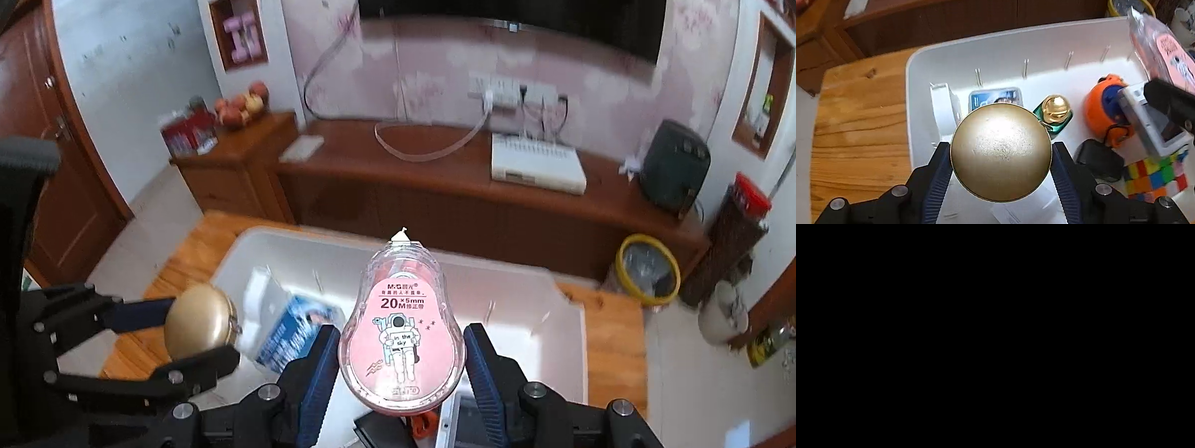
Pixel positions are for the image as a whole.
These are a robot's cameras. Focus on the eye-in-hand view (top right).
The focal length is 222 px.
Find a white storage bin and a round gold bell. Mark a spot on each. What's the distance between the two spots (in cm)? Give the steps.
White storage bin: pixel (963, 55), depth: about 22.6 cm
Round gold bell: pixel (1001, 151), depth: about 10.2 cm
Gap in the image plane: about 7.5 cm
Depth gap = 22.6 - 10.2 = 12.4 cm
Straight-line distance = sqrt(gap in the image plane^2 + depth gap^2) = sqrt(7.5^2 + 12.4^2) = 14.5 cm
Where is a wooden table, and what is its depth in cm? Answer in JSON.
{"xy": [861, 124], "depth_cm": 26.0}
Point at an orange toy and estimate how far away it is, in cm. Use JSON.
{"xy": [1103, 106], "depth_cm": 22.5}
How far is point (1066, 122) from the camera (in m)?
0.226
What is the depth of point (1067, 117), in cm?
22.1
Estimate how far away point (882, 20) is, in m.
0.865
